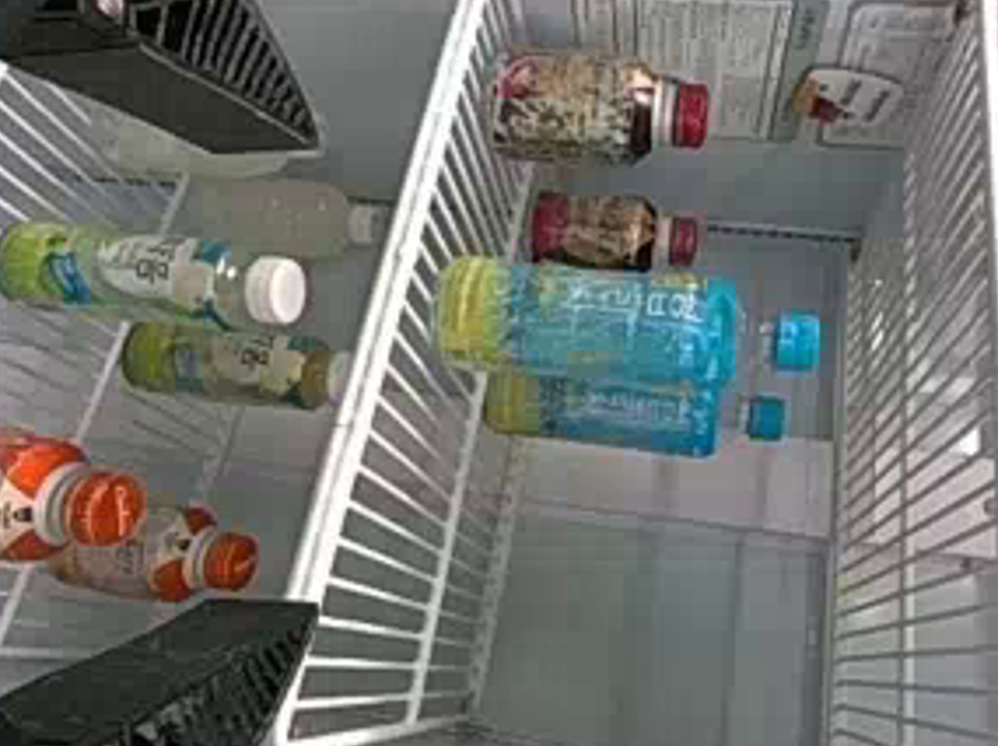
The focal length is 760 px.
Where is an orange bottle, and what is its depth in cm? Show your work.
Pixel: (36, 502)
Opposite edges: (49, 439), (49, 555)
Span in pixels = 555 - 439 = 116 px
Real span ≈ 6.1 cm
Depth = focal length * real span / span in pixels = 760 * 6.1 / 116 = 40.0 cm
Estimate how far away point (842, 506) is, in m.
0.62
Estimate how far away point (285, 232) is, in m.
0.61
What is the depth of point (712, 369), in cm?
39.5
